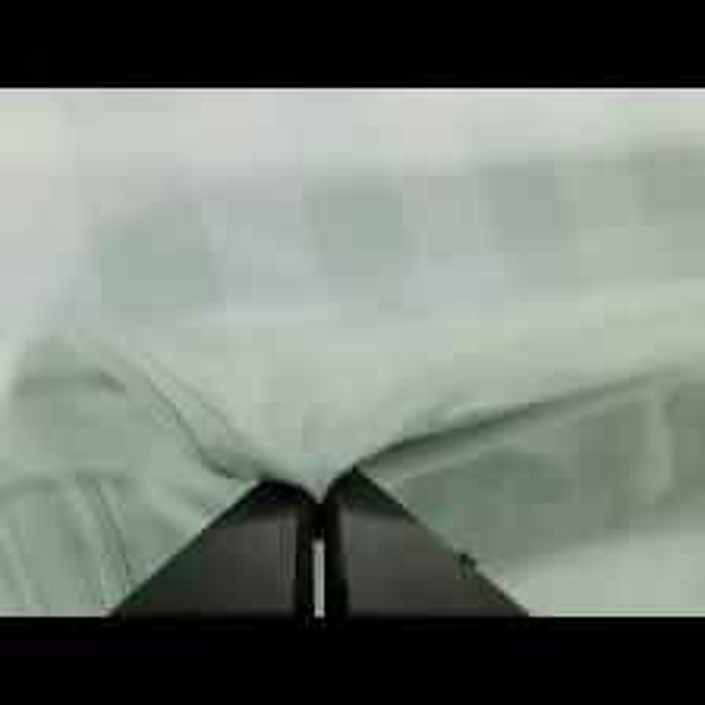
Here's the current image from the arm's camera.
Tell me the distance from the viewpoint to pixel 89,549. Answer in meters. 0.245 m
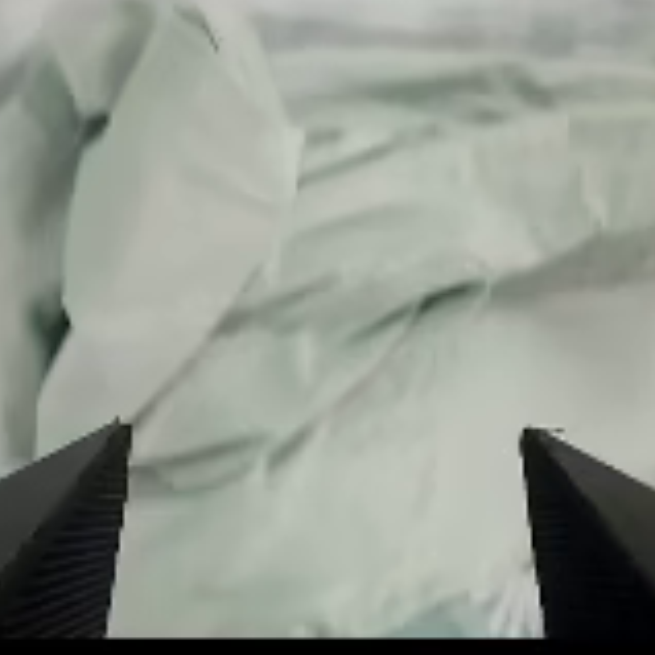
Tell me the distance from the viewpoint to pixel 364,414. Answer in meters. 0.441 m
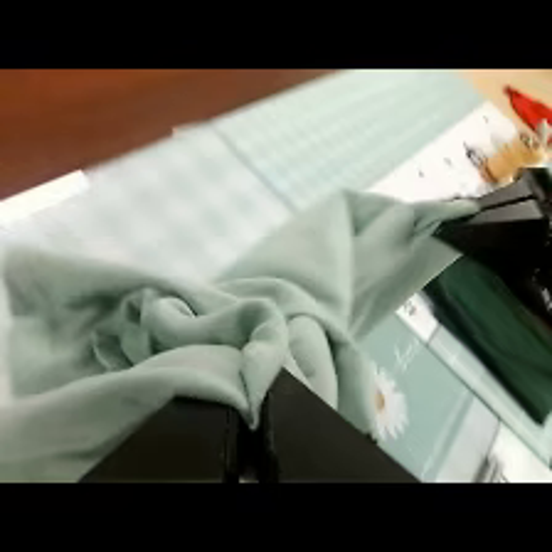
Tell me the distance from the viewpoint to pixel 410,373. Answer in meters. 0.930 m
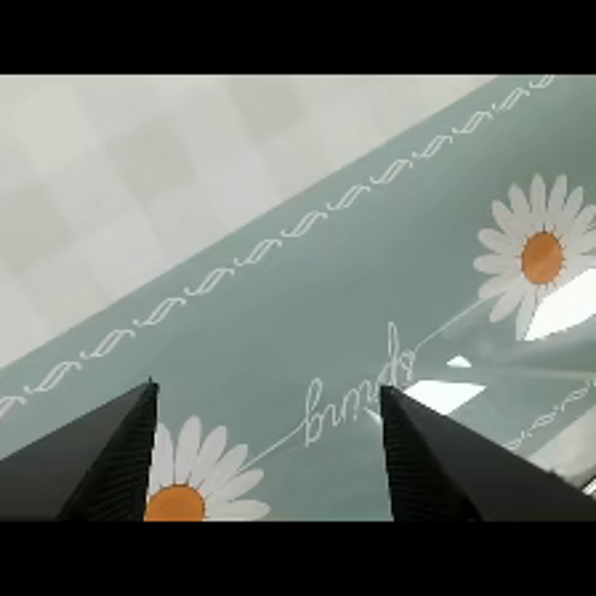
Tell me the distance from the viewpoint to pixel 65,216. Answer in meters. 0.350 m
